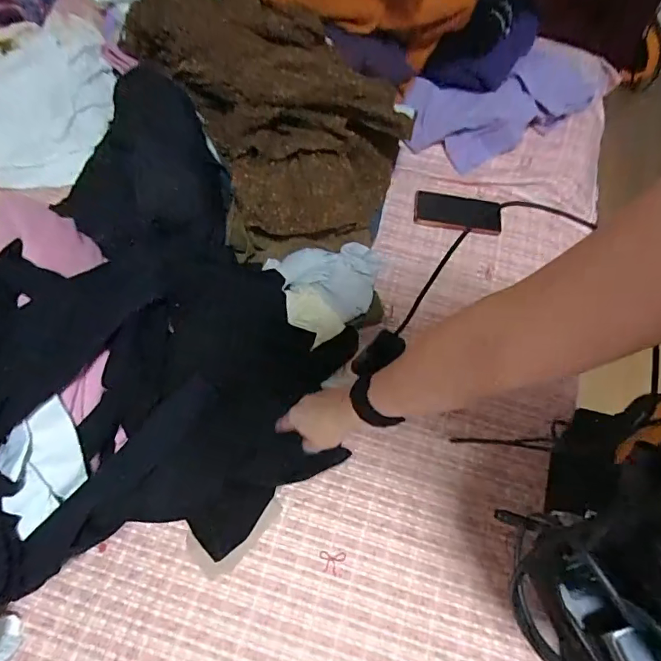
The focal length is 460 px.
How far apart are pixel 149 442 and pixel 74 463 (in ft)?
0.26

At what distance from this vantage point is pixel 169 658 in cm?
54.1

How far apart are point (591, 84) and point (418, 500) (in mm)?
857

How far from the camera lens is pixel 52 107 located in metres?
0.83

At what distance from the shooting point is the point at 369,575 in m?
0.59

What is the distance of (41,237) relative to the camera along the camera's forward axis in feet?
1.86

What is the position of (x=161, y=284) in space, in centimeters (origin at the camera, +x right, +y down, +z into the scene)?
(-22.6, -6.1, 61.6)

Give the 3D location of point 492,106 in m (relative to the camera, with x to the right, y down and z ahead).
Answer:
(0.303, -0.420, 0.861)

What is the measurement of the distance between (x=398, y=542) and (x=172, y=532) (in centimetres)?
29.6

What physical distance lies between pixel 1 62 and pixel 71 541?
34.64 inches

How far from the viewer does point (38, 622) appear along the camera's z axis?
54.8cm

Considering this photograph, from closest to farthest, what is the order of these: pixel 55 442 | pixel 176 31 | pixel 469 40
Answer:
pixel 55 442, pixel 176 31, pixel 469 40

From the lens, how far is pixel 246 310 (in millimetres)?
660

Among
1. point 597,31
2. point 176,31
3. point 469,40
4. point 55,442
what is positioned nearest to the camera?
point 55,442

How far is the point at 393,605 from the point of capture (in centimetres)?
57.6

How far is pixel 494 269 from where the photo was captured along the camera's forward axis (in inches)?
32.52

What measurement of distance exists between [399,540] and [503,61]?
0.87 m

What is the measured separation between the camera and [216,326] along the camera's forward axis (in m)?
0.63

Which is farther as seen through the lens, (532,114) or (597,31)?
(597,31)

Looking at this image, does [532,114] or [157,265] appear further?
[532,114]

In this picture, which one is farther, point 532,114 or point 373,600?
point 532,114

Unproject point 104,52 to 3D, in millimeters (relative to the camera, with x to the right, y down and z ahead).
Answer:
(-416, -512, 847)

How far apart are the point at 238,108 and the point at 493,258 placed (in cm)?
49.8
